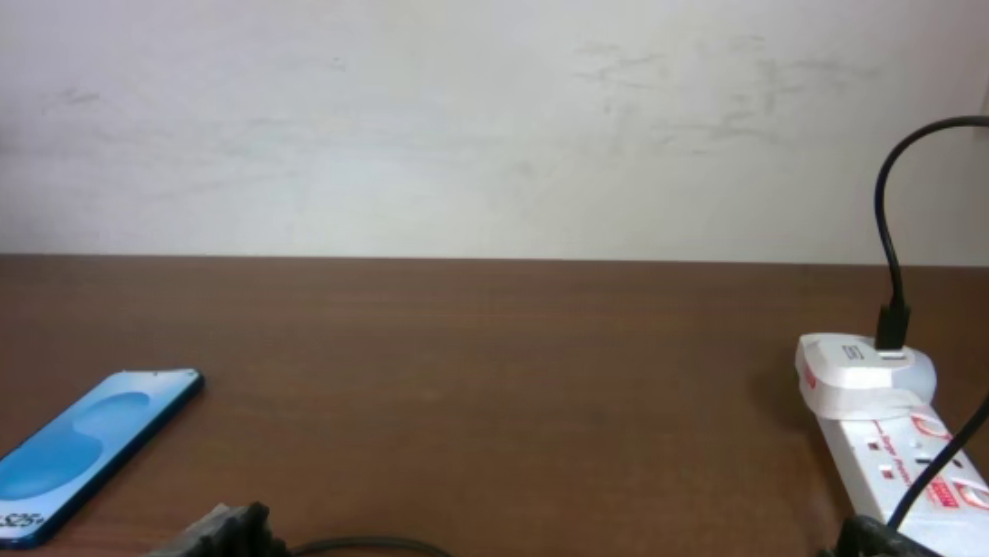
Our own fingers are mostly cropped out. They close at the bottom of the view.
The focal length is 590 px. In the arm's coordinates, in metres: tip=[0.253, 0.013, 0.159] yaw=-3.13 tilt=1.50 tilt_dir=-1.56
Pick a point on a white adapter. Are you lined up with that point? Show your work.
White adapter: pixel (865, 389)
Going straight down, the gripper lands: below the image
Error right in the image ≈ 0.172 m
Error up in the image ≈ 0.211 m
Image right, in the arm's axes = (cos(yaw), sin(yaw)) = (cos(-3.13), sin(-3.13)) = (-1.000, -0.012)
Image up, in the arm's axes = (-sin(yaw), cos(yaw)) = (0.012, -1.000)
Move = error right × image right + error up × image up = 0.172 × (-1.000, -0.012) + 0.211 × (0.012, -1.000) = (-0.169, -0.213) m
Goal = tip + move = (0.253, 0.013) + (-0.169, -0.213) = (0.084, -0.200) m
Length of the move = √((-0.169)² + (-0.213)²) = 0.272 m
Lined up (within 0.02 m)? 0.272 ≥ 0.02, so no
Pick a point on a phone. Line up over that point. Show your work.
Phone: pixel (42, 481)
Going straight down, the gripper lands: below the image
Error right in the image ≈ -0.309 m
Error up in the image ≈ 0.186 m
Image right, in the arm's axes = (cos(yaw), sin(yaw)) = (cos(-3.13), sin(-3.13)) = (-1.000, -0.012)
Image up, in the arm's axes = (-sin(yaw), cos(yaw)) = (0.012, -1.000)
Move = error right × image right + error up × image up = -0.309 × (-1.000, -0.012) + 0.186 × (0.012, -1.000) = (0.311, -0.182) m
Goal = tip + move = (0.253, 0.013) + (0.311, -0.182) = (0.564, -0.169) m
Length of the move = √(0.311² + (-0.182)²) = 0.360 m
Already lined up (within 0.02 m)? 0.360 ≥ 0.02, so no
